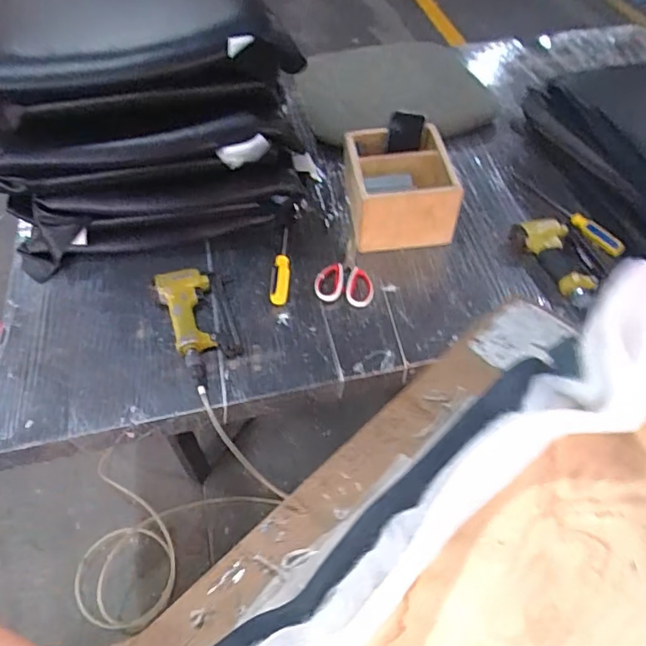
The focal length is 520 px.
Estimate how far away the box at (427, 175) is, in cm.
109.9
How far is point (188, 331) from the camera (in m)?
0.919
